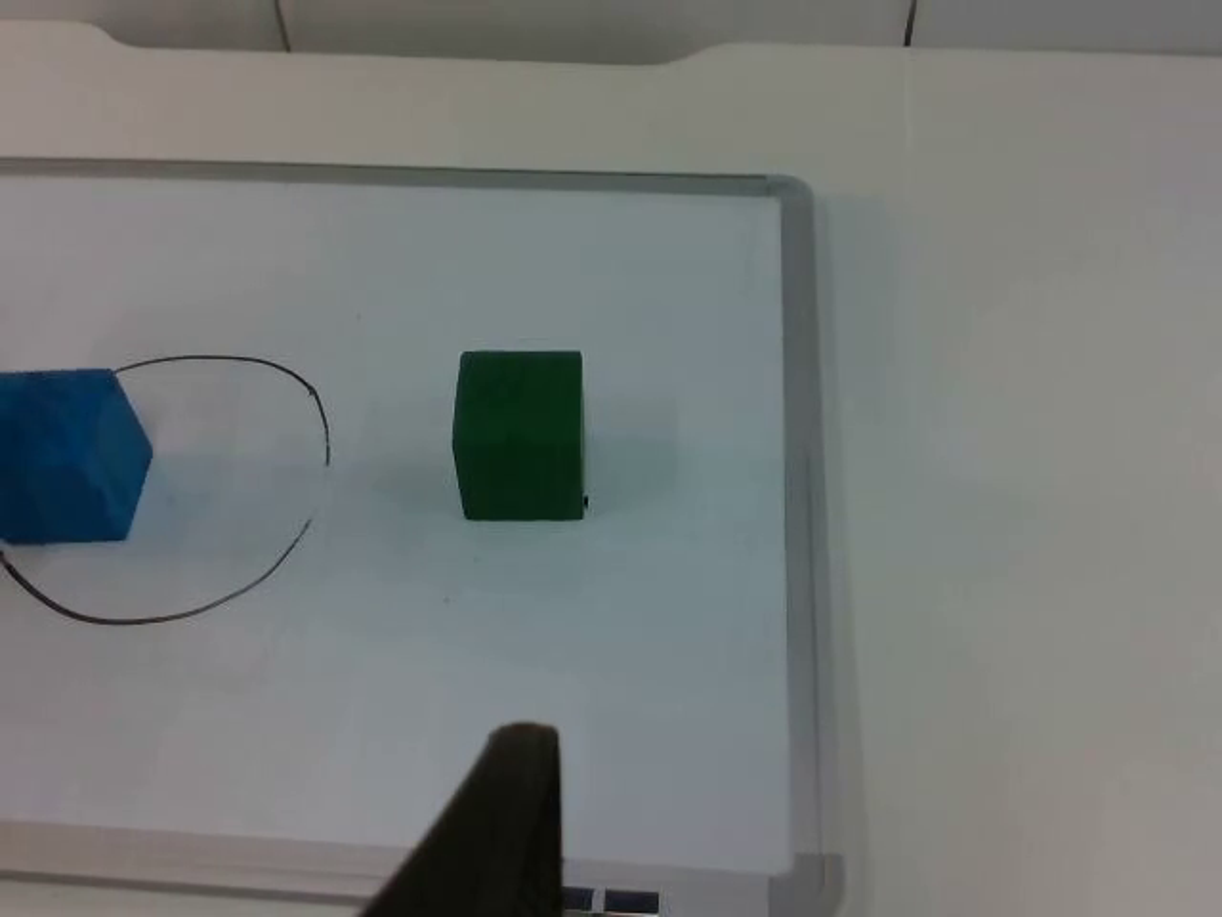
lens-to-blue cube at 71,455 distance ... 43.1 cm
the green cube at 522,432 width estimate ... 4.8 cm
